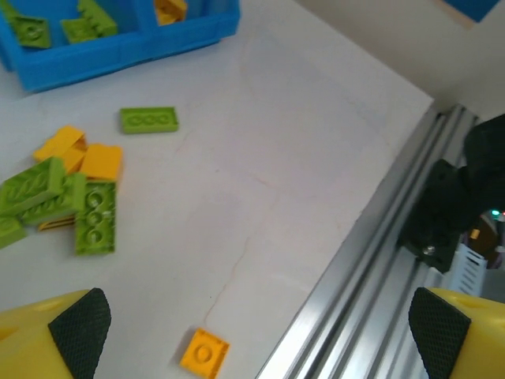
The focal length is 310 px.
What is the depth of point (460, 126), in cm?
58.8
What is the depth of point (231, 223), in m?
0.336
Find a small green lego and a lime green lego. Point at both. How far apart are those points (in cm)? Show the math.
Small green lego: pixel (77, 31), depth: about 39.3 cm
Lime green lego: pixel (137, 120), depth: about 36.4 cm
Difference in the image plane: about 15.0 cm
Depth difference = 39.3 - 36.4 = 2.9 cm
Total distance = sqrt(difference in the image plane^2 + depth difference^2) = sqrt(15.0^2 + 2.9^2) = 15.3 cm
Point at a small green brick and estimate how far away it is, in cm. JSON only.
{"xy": [13, 232], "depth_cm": 25.5}
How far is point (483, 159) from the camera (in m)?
0.337
